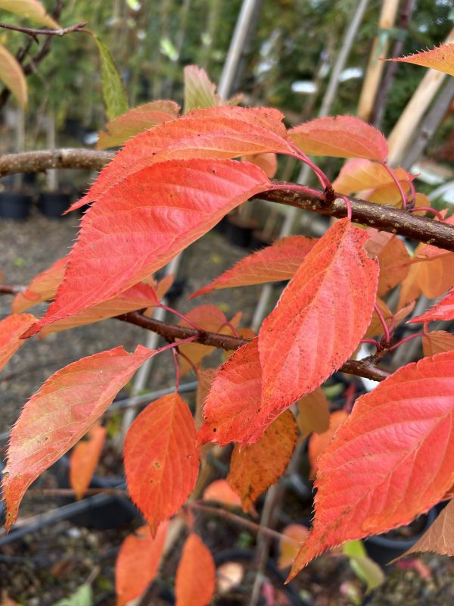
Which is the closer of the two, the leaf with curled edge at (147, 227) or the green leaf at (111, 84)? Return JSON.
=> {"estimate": "leaf with curled edge"}
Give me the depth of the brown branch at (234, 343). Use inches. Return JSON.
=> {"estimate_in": 13.9}
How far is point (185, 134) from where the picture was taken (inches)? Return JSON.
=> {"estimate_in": 11.0}
